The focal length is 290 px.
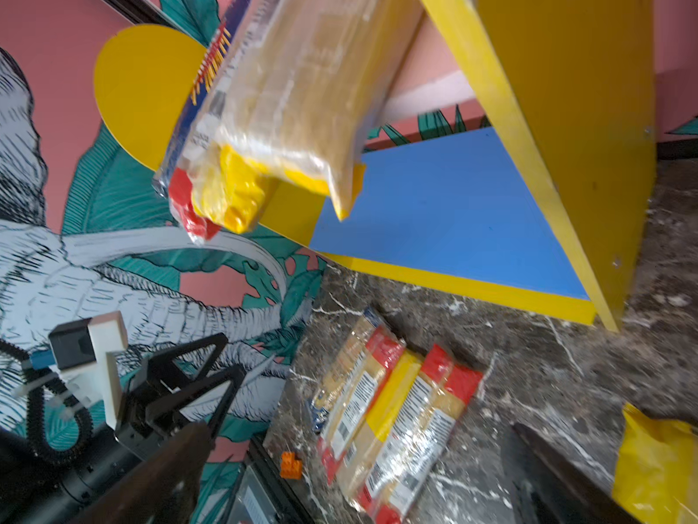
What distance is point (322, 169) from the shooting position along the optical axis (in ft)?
0.36

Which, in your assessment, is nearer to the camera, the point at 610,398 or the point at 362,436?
the point at 610,398

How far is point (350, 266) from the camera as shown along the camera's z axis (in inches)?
28.59

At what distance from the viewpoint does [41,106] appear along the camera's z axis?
0.48 metres

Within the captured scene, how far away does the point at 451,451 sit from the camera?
440mm

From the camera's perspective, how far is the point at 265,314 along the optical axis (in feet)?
2.55

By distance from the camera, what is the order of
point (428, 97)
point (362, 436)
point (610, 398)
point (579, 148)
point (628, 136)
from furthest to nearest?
point (362, 436) → point (610, 398) → point (628, 136) → point (579, 148) → point (428, 97)

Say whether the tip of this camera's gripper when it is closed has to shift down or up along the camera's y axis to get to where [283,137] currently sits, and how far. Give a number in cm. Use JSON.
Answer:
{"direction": "up", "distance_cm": 9.7}

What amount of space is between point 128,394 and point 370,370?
0.36 m

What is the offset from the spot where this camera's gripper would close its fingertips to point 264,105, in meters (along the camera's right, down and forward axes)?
(-0.035, -0.111, 0.025)

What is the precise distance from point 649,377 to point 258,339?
0.74m

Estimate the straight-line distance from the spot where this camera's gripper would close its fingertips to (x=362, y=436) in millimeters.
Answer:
488

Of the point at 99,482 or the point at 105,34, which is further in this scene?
the point at 105,34

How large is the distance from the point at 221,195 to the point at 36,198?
1.763 ft

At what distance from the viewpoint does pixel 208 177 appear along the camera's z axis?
0.601ft

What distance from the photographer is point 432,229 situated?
0.42 m

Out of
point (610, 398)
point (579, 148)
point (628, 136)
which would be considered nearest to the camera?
point (579, 148)

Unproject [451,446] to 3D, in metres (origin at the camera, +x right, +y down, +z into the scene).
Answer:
(0.158, 0.264, 0.443)

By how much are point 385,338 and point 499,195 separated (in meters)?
0.30

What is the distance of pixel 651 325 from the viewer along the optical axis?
336 mm

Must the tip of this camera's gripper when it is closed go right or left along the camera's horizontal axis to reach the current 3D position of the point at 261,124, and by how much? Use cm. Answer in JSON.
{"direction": "left", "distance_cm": 3.6}

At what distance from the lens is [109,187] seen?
21.37 inches

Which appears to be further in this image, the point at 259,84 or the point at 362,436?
the point at 362,436

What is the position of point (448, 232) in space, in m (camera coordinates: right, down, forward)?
(0.136, -0.038, 0.402)

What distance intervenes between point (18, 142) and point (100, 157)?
0.314 ft

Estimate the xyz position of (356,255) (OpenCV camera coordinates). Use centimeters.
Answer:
(1.4, -1.0, 52.1)
